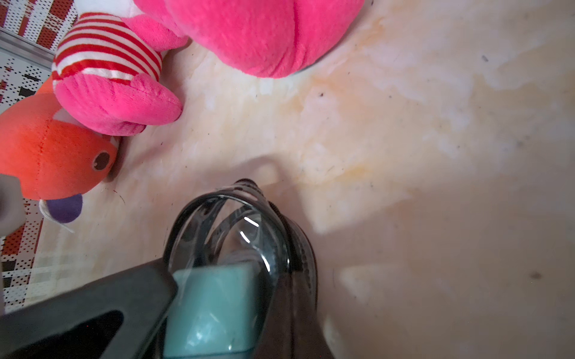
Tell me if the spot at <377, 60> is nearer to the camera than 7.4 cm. No.
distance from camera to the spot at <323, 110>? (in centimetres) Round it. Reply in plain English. The camera is separated from the spot at <323, 110> by 12 cm.
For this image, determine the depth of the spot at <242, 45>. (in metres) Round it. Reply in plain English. From where the picture was taken, the spot at <242, 45> is about 0.08 m away.
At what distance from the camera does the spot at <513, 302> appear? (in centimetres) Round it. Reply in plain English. The distance between the lens and the spot at <513, 302> is 7 cm.
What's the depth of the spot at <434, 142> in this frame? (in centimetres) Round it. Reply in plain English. The range from the camera to the spot at <434, 142> is 9 cm.
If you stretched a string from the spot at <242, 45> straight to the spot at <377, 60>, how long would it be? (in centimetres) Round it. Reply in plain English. A string stretched from the spot at <242, 45> to the spot at <377, 60> would measure 7 cm.
